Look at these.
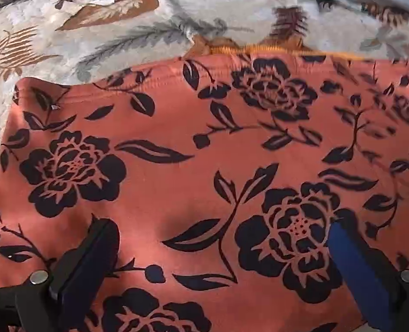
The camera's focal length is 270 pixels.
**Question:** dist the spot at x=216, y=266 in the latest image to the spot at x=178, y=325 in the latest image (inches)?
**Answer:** 1.5

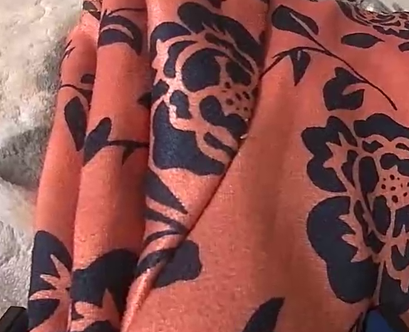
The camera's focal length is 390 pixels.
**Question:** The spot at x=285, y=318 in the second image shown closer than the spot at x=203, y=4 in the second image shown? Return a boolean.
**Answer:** true

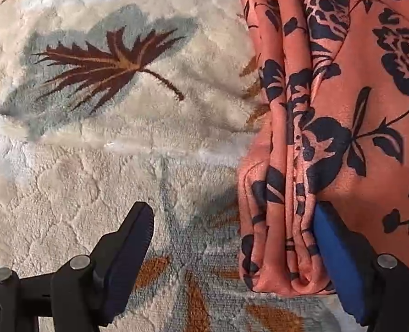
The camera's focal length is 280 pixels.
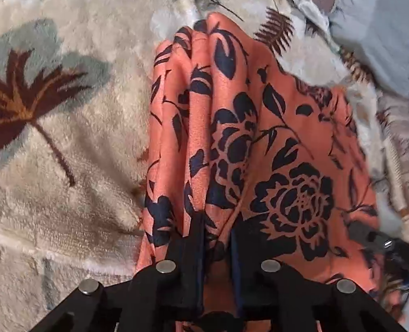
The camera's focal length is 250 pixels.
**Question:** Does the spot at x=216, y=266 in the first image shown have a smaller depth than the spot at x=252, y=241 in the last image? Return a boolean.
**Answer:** false

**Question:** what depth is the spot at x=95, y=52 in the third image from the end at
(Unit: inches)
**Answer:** 5.2

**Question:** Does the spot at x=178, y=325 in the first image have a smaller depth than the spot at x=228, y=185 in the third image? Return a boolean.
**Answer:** true

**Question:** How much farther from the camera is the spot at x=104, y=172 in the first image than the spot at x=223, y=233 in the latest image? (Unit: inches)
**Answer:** 2.0

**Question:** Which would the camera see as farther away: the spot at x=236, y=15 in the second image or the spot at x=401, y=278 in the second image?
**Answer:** spot at x=236, y=15 in the second image

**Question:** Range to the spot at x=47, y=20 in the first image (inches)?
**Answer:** 13.3

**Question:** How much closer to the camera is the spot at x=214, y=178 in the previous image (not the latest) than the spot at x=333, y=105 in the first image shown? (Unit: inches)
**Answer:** 2.4

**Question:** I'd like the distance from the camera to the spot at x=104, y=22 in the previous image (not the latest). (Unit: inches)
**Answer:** 8.2

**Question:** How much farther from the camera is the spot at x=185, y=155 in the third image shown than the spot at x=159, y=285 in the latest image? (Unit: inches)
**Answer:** 3.2

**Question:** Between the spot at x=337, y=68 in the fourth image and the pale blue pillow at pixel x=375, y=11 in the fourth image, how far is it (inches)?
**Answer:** 6.0

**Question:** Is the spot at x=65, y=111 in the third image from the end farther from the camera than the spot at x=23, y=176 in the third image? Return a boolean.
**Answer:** false

